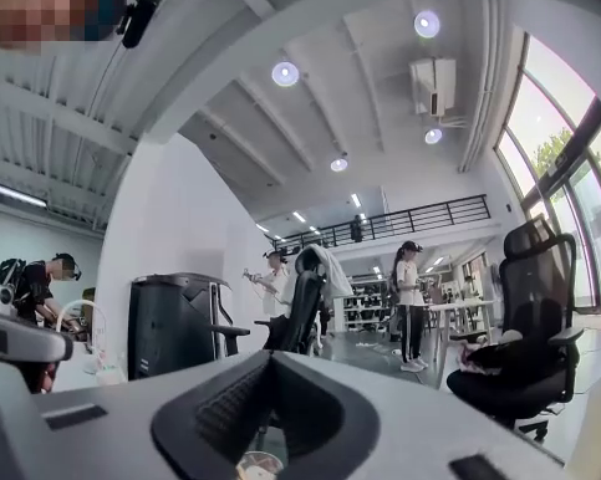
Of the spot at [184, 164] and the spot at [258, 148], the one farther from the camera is the spot at [258, 148].
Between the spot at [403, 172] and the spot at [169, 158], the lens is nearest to the spot at [169, 158].
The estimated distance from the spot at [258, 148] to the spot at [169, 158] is 4.03 metres.
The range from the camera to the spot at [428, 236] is 4.75 metres.
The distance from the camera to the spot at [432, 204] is 4.99 metres.
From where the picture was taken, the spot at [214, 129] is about 4.82 metres away.
